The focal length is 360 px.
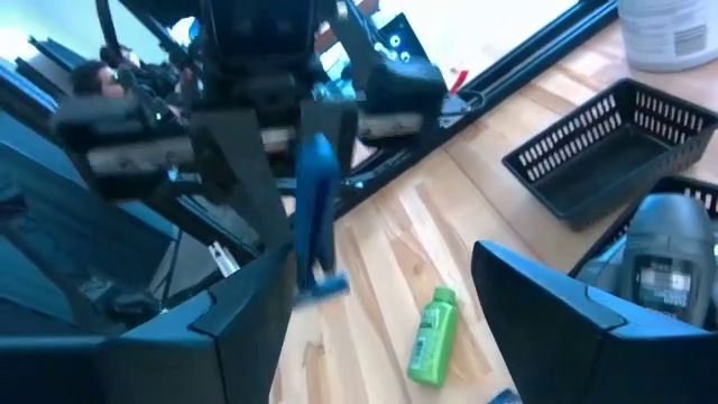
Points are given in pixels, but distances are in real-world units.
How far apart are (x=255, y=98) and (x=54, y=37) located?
4412 millimetres

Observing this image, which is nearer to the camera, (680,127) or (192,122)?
(192,122)

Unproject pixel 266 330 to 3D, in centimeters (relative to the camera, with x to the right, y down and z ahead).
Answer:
(-2.0, 2.8, 8.1)

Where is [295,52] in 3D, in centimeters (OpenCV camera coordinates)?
(-3.1, -7.6, 18.5)

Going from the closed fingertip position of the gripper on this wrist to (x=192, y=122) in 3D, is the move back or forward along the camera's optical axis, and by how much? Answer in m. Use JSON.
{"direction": "forward", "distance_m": 0.045}

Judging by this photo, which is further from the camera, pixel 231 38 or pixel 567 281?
pixel 231 38

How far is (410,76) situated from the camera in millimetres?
187

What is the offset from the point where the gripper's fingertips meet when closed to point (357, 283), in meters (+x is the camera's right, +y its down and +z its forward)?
(-0.010, 0.093, 0.400)

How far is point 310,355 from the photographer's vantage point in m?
0.478

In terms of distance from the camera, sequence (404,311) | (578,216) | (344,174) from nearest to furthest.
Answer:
1. (344,174)
2. (578,216)
3. (404,311)

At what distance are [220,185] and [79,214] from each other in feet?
10.371

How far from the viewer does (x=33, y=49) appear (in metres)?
3.330

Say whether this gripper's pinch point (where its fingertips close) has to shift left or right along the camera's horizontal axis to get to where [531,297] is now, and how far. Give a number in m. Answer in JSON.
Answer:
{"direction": "right", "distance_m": 0.026}

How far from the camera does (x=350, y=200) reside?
24.28 inches

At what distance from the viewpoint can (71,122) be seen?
14.7cm

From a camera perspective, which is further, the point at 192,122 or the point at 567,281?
the point at 192,122

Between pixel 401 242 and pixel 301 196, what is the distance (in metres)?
0.414

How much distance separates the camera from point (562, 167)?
1.380ft

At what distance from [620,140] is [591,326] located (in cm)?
43.2

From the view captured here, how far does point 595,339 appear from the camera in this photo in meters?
0.060

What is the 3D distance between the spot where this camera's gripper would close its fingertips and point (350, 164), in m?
0.101

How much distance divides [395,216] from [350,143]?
368 mm

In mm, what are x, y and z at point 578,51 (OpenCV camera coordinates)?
(327, -224, 535)

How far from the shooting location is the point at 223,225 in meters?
0.591

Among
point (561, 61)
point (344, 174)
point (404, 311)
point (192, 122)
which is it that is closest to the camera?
point (192, 122)

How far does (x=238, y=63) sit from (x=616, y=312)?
0.176 metres

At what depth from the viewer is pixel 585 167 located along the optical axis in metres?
0.405
